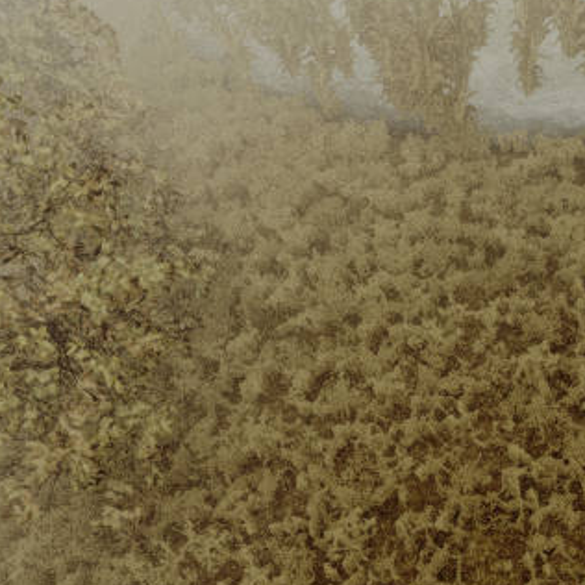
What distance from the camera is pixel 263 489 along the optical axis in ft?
24.1

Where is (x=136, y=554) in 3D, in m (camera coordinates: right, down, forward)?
(-1.82, 3.15, 7.80)

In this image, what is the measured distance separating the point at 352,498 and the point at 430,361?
6.54 feet

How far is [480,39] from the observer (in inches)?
425

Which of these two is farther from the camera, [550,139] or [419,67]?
[419,67]

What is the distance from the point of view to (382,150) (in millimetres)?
10316

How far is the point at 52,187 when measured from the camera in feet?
17.6

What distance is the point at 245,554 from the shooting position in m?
7.15

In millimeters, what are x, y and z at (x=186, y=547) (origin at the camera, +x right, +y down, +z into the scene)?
(-1149, 2885, 7262)

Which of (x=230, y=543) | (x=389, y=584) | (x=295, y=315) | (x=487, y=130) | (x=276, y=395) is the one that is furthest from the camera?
(x=487, y=130)

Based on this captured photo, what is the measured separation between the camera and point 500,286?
8054 mm

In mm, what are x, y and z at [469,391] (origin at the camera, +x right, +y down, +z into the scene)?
(2248, 1230, 7286)

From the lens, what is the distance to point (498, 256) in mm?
8567

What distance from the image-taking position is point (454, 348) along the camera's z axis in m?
7.96

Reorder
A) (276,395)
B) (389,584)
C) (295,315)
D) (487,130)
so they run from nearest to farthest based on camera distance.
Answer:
1. (389,584)
2. (276,395)
3. (295,315)
4. (487,130)

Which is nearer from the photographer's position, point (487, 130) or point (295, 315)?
point (295, 315)

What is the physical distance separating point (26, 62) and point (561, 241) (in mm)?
9309

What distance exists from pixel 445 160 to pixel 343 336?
12.5 feet

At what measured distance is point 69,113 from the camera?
7.63 metres

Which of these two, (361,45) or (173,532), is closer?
(173,532)

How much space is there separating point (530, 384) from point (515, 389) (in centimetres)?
19

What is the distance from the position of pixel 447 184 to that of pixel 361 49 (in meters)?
5.72

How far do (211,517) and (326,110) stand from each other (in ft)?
25.5
